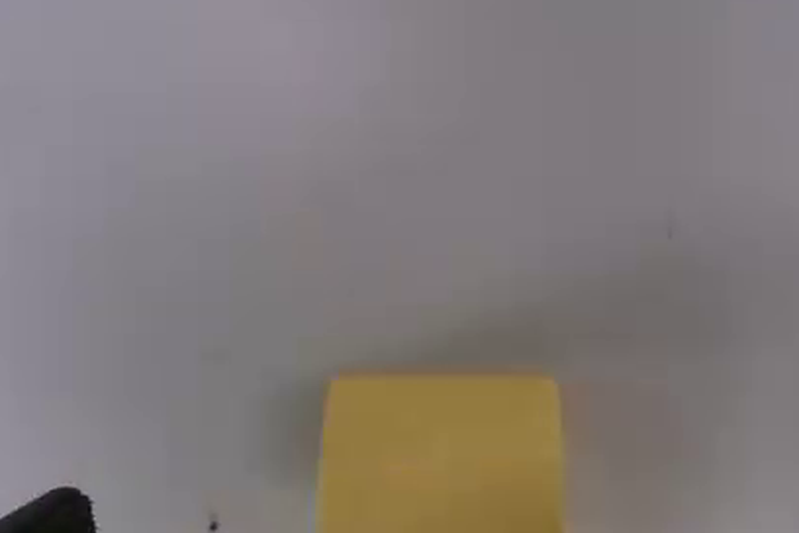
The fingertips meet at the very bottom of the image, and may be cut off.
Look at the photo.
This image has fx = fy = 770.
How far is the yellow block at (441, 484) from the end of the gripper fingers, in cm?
That's about 0.8 cm.
